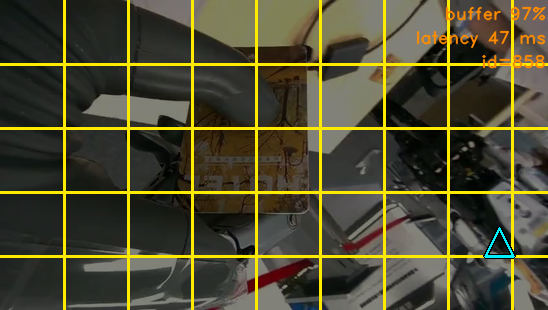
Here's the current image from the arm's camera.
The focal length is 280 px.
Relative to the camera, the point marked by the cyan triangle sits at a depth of 162 cm.
